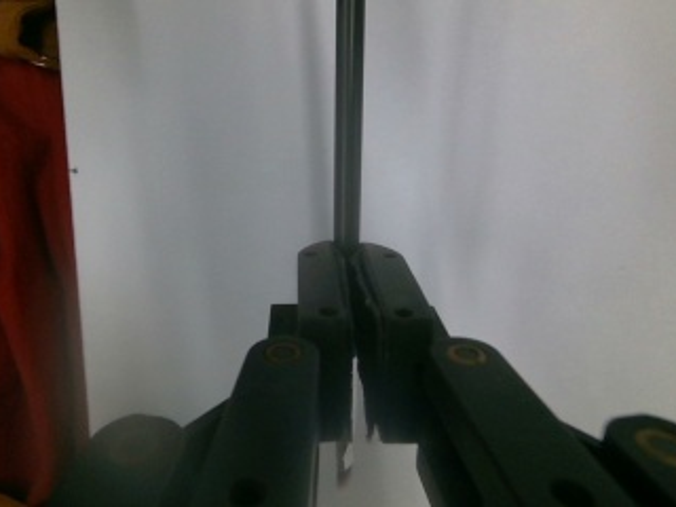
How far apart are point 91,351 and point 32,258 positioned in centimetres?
7.9

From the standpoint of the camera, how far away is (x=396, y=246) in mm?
151

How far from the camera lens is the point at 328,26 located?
150mm

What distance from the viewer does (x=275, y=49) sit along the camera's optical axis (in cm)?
15.2

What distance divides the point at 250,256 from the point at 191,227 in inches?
0.92

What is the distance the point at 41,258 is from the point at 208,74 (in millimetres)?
129

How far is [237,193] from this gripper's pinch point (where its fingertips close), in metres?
0.06

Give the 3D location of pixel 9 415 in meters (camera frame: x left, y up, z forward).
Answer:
(0.166, -0.082, 0.218)

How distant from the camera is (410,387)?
0.07m

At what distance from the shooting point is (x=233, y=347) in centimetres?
15.6

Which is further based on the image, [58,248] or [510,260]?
[58,248]

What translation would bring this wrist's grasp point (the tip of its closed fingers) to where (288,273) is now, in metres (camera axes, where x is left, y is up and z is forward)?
(0.018, -0.001, 0.041)

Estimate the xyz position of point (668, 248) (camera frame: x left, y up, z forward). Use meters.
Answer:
(-0.099, 0.002, 0.145)

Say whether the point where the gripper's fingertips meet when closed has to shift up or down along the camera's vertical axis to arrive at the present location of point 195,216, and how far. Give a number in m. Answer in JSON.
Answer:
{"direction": "up", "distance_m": 0.019}

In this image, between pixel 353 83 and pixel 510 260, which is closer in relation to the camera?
pixel 353 83

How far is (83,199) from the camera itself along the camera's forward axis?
15.9cm

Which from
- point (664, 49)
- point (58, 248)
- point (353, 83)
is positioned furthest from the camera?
point (58, 248)

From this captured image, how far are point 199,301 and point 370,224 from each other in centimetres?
6.4

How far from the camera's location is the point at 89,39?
0.16 meters

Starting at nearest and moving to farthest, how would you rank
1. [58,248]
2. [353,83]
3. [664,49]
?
[353,83]
[664,49]
[58,248]

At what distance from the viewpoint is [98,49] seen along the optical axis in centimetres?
15.7

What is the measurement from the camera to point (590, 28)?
0.14 metres

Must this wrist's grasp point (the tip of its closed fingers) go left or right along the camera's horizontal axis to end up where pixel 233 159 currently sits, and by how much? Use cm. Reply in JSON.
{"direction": "left", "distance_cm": 3.7}

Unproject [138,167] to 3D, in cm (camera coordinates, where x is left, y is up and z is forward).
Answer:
(7.1, 3.0, 15.7)

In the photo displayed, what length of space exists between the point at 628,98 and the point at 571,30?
0.088ft

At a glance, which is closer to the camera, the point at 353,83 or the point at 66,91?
the point at 353,83

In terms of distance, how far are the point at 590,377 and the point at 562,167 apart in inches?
2.58
